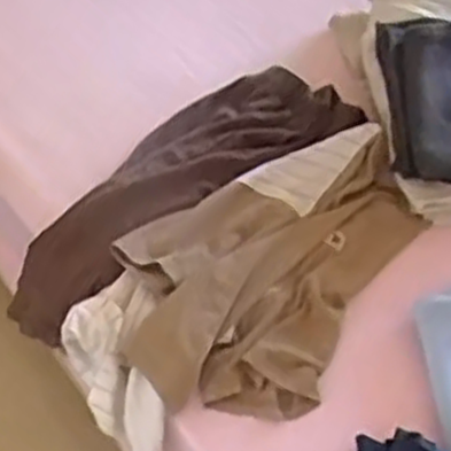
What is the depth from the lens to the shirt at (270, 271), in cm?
94.6
